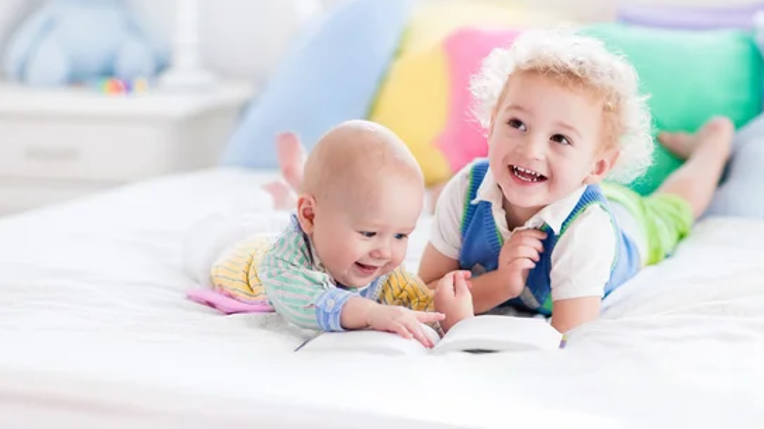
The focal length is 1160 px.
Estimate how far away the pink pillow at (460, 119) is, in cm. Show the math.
Edges: (490, 28), (450, 172)
Actual span ≈ 30.0 cm
Apparent span = √((490 - 450)² + (172 - 28)²) = 149 px
Depth = focal length · actual span / apparent span = 1160 · 30.0 / 149 = 233.6 cm
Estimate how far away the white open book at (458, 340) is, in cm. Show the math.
Edges: (302, 345), (562, 336)
Actual span ≈ 27.2 cm
Apparent span = √((562 - 302)² + (345 - 336)²) = 260 px
Depth = focal length · actual span / apparent span = 1160 · 27.2 / 260 = 121.4 cm
